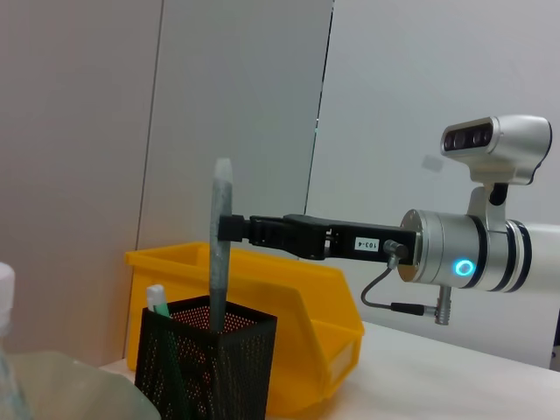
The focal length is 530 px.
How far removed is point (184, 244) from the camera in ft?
2.02

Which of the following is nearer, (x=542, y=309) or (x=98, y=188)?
(x=98, y=188)

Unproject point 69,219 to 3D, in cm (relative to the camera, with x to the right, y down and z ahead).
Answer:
(-18.3, 0.6, 48.0)

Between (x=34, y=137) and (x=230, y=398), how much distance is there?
0.26 m

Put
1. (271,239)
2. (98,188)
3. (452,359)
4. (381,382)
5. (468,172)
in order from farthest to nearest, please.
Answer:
1. (468,172)
2. (452,359)
3. (381,382)
4. (98,188)
5. (271,239)

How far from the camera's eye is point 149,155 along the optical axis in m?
0.56

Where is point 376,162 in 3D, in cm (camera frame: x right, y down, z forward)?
(16.7, -8.1, 86.9)

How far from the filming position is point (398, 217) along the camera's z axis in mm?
854

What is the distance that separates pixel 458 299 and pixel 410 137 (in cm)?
26.1

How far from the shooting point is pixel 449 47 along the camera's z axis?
82.3 centimetres

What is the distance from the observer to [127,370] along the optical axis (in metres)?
0.54

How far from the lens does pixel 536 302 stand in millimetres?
780

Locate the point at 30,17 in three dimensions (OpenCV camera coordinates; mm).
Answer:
(-190, -152, 419)

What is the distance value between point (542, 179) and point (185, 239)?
0.52 m

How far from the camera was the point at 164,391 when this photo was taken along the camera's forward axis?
369mm

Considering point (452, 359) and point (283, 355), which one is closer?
point (283, 355)

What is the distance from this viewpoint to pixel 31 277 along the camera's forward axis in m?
0.46

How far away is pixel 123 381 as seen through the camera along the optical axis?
0.38m

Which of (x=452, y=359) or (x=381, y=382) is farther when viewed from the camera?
(x=452, y=359)

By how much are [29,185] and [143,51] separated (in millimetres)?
179

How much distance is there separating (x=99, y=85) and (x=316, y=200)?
48.8 centimetres

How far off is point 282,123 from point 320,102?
135 millimetres

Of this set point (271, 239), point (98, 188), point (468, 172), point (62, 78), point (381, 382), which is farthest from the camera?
point (468, 172)
